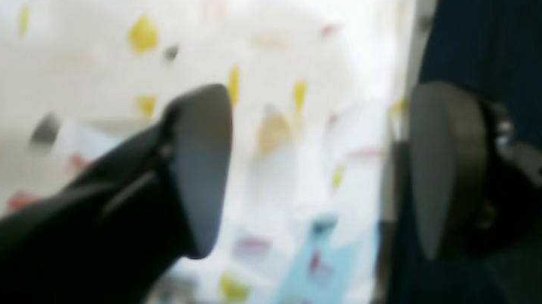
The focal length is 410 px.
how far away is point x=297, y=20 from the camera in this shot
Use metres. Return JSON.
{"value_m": 0.138}
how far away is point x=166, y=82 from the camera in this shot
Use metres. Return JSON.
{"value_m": 0.148}
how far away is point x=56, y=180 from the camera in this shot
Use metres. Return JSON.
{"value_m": 0.157}
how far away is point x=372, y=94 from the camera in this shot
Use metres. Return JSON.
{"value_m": 0.137}
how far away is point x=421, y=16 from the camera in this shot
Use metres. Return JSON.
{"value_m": 0.130}
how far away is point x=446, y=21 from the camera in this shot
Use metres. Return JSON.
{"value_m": 0.126}
